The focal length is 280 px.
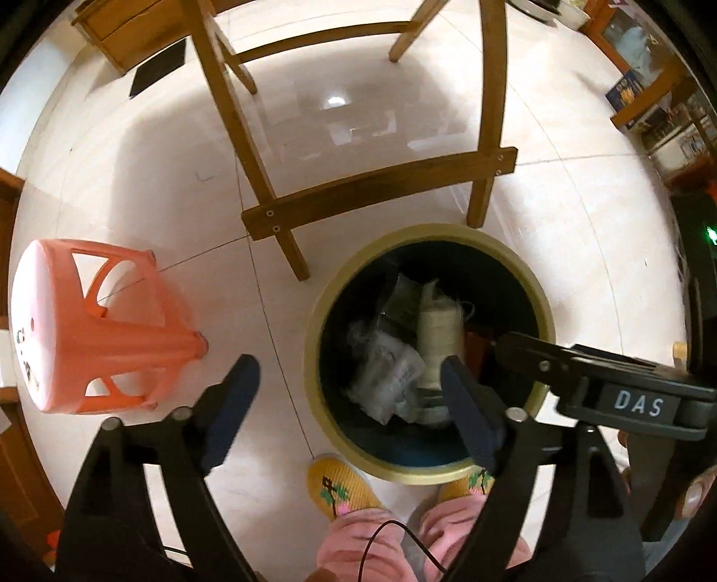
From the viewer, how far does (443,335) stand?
340 mm

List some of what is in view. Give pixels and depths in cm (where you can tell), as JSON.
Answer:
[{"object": "orange stool", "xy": [27, 353]}, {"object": "trash bin", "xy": [394, 372], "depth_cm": 32.2}]

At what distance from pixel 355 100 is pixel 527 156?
18.29 inches

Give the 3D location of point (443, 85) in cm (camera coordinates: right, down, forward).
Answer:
(25.5, -54.8, 59.5)

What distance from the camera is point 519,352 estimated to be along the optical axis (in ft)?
0.386

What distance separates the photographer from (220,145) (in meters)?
0.583

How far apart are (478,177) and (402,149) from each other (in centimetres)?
24.9

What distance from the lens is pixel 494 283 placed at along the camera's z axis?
0.970 ft

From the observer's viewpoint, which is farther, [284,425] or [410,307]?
[284,425]

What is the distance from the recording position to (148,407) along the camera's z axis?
46.9cm

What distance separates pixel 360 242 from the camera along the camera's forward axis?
0.524m

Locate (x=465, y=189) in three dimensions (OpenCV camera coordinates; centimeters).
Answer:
(24.3, -19.9, 53.4)

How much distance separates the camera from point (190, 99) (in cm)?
62.4

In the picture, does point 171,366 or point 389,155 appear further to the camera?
point 389,155

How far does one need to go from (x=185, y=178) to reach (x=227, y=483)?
737mm

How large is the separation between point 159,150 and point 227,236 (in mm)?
418

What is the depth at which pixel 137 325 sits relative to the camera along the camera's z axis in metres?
0.331

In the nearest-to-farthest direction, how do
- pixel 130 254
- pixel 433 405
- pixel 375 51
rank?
pixel 433 405
pixel 130 254
pixel 375 51
